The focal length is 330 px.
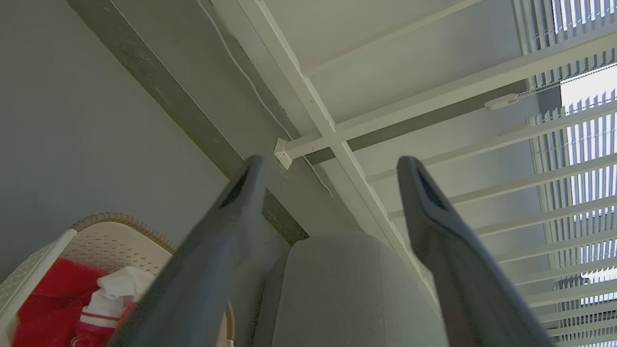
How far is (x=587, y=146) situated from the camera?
899 mm

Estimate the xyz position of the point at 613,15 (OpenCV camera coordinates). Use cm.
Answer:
(68.3, -35.2, 65.9)

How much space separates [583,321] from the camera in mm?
1560

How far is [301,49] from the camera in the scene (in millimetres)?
940

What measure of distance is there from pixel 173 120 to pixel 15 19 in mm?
300

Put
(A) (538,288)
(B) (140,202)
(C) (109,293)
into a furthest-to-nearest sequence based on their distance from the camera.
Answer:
(A) (538,288)
(B) (140,202)
(C) (109,293)

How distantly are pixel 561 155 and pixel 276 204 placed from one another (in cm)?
84.4

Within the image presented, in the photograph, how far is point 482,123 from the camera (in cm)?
100.5

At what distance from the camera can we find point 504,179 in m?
1.086

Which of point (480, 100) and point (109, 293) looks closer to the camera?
point (109, 293)

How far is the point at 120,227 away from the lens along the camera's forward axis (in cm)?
40.0

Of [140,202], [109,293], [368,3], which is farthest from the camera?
[368,3]

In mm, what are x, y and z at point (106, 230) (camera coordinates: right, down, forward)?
(-239, 67, 398)

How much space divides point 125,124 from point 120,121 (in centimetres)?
1.1

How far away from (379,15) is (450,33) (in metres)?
0.206

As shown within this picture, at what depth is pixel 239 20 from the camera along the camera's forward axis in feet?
2.943

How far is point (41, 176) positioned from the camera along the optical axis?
454 mm

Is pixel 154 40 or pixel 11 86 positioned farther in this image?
pixel 154 40

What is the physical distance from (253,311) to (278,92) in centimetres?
61.1

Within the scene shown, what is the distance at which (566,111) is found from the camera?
840 mm

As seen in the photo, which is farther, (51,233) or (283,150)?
(283,150)

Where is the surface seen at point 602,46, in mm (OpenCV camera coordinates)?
(615, -265, 628)

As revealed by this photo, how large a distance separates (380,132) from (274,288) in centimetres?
59.4
